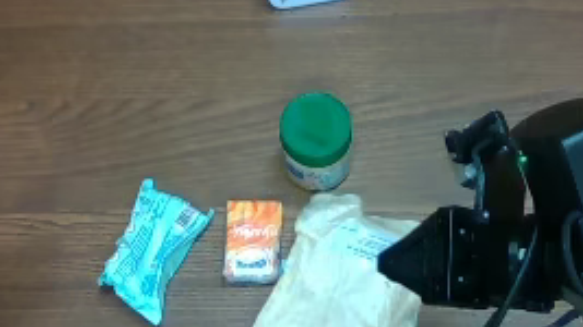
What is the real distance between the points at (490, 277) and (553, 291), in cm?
4.4
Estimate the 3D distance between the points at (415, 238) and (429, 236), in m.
0.02
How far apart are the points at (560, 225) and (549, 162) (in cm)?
5.9
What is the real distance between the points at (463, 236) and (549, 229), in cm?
5.9
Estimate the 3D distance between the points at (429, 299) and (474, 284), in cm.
3.3
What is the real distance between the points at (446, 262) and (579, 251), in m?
0.09
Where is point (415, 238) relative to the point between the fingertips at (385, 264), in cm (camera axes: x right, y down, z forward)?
2.0, -2.0, -3.5
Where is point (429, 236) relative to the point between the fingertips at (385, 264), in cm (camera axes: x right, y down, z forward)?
2.8, -2.2, -5.1
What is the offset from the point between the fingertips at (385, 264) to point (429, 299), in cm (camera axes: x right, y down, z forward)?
2.4, 2.0, -9.1
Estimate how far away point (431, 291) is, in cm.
66.2
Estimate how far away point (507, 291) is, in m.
0.65
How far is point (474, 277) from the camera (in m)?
0.67
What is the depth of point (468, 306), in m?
0.66
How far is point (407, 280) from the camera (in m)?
0.73
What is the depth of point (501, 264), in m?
0.65
